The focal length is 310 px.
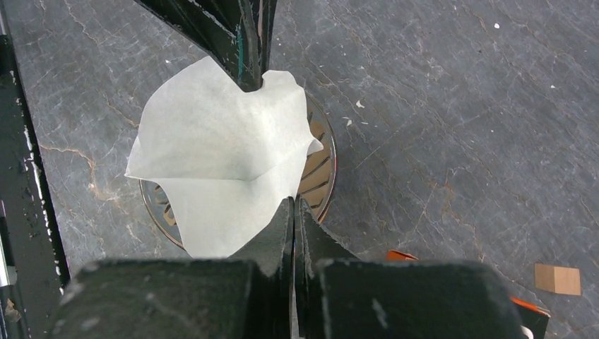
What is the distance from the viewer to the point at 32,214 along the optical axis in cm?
31.8

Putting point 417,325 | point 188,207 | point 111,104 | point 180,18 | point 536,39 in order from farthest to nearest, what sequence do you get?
point 536,39 → point 111,104 → point 188,207 → point 180,18 → point 417,325

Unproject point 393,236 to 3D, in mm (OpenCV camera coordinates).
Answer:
(101, 70, 323)

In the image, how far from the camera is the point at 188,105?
0.544 ft

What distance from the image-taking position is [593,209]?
1.094ft

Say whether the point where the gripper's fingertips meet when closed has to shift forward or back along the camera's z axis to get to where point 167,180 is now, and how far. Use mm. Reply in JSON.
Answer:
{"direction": "forward", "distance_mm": 21}

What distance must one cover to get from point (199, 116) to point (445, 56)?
31.9cm

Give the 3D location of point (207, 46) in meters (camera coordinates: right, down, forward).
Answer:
(-0.044, -0.060, 0.146)

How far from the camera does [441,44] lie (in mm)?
365

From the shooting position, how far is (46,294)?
30.4cm

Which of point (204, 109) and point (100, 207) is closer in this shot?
point (204, 109)

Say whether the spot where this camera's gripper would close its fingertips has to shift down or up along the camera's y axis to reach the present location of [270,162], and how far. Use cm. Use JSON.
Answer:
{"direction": "up", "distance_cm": 2.2}

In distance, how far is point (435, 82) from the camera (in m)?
0.356

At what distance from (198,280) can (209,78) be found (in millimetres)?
150

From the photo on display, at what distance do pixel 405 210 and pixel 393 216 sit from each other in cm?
1.5

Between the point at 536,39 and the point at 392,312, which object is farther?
the point at 536,39

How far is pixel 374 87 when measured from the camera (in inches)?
13.88

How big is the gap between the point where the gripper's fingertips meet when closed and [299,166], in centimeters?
2.0

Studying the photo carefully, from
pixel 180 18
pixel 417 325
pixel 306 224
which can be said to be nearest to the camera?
pixel 417 325

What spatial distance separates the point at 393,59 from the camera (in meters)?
0.360

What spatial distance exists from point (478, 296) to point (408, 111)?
34.5 cm

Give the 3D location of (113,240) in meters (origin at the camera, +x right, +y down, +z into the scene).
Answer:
(-0.192, 0.073, 0.315)

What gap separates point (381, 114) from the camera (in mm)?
347

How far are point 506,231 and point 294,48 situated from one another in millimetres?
312

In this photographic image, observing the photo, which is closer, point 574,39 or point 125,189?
point 125,189

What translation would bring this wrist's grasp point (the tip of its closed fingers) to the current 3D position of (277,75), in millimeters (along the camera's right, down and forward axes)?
(-9, -66, 8)

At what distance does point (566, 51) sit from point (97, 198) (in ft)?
1.860
